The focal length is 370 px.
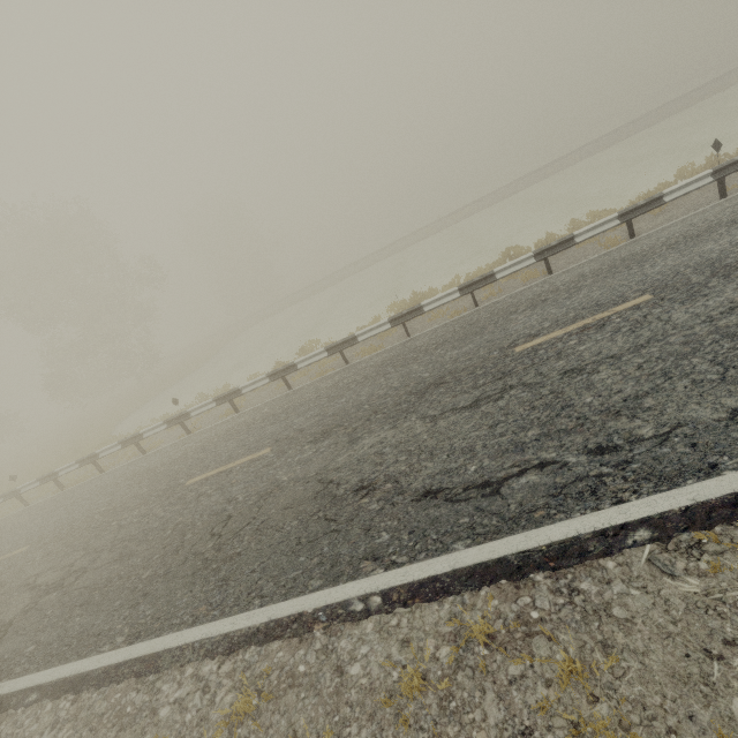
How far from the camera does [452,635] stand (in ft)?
10.3

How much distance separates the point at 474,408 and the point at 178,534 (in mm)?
5452

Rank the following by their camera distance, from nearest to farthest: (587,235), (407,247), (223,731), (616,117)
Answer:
(223,731)
(587,235)
(407,247)
(616,117)

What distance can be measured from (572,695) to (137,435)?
1328 cm

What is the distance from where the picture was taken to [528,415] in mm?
4828

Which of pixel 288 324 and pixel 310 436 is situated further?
pixel 288 324

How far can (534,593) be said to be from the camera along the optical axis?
3.12 meters

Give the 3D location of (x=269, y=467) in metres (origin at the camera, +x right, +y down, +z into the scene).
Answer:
(-1.88, 1.86, 6.97)

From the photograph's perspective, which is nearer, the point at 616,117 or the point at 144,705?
the point at 144,705

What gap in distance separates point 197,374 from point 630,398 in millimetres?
28660

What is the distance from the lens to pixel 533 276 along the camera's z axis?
34.1 feet

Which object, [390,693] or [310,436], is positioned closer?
[390,693]

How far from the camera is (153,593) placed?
17.4ft

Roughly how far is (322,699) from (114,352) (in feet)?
113

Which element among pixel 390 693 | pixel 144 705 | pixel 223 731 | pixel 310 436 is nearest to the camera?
pixel 390 693

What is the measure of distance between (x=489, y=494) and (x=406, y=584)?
128cm

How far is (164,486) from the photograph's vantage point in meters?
8.68

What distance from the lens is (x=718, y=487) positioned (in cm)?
305

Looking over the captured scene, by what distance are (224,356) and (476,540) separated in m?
29.4

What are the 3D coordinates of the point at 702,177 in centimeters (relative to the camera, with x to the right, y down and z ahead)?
(748, -430, 827)

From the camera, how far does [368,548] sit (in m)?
4.20

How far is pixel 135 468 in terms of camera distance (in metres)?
11.3
